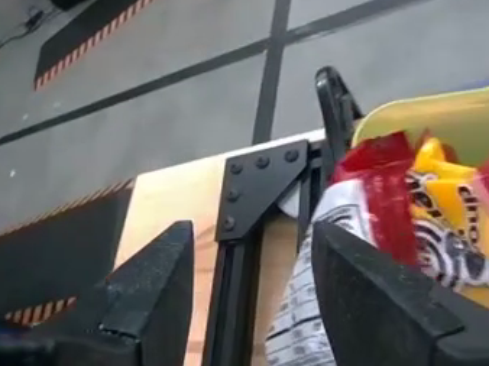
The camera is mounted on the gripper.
Right now, the yellow bin near x=478, y=119 is 0.133 m from the gripper tips.
